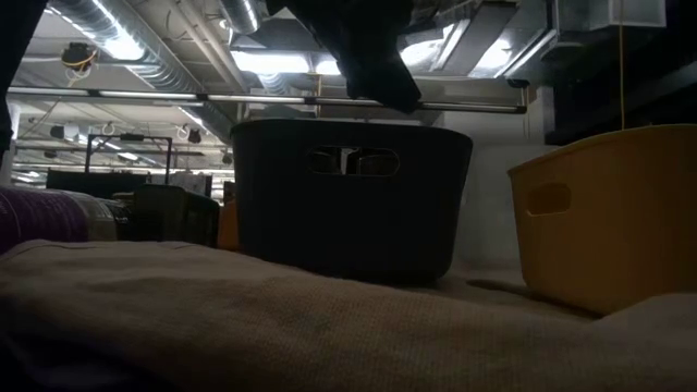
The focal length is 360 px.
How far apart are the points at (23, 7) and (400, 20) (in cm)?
42.3
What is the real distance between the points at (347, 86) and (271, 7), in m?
0.130
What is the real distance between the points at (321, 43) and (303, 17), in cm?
3.4
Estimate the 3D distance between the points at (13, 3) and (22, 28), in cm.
2.7
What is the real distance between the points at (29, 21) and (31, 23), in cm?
0.3
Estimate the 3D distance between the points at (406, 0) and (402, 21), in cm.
3.8
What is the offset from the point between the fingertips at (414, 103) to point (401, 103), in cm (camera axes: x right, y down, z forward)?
-1.2, -0.5, 1.9
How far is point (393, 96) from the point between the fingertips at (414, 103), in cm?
3.4
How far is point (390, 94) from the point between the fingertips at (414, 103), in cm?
3.9
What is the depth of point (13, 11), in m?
0.384
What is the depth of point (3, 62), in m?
0.391
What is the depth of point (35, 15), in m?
0.409
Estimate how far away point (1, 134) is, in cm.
39.9
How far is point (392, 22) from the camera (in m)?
0.427
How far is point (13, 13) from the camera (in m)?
0.384
